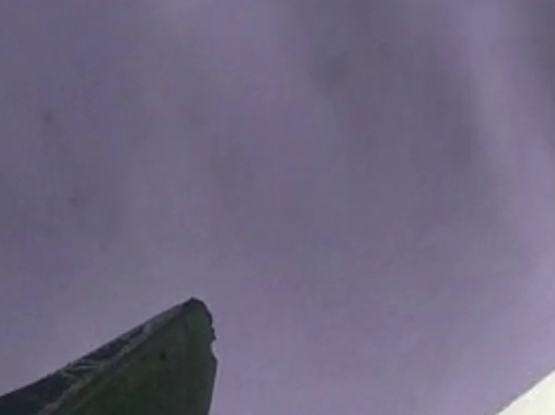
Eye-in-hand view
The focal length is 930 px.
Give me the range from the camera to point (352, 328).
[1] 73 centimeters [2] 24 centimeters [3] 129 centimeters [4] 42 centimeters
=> 2
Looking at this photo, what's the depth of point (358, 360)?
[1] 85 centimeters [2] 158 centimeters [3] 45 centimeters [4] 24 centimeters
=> 4
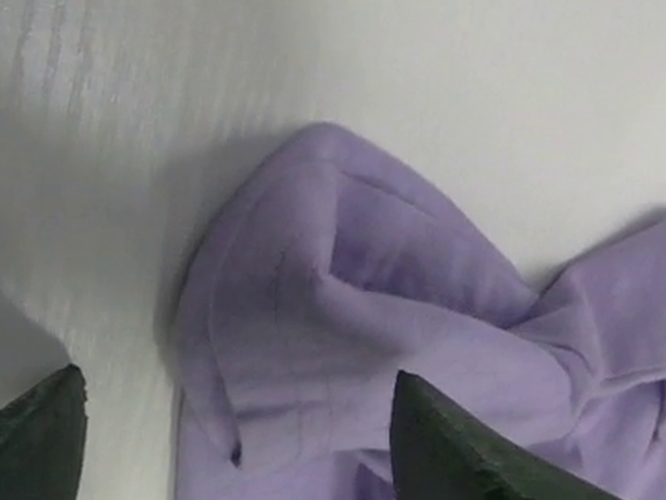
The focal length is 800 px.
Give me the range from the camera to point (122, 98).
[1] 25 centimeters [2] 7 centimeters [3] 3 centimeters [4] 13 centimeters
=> 4
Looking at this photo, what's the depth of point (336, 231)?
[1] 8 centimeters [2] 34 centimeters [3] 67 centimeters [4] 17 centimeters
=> 4
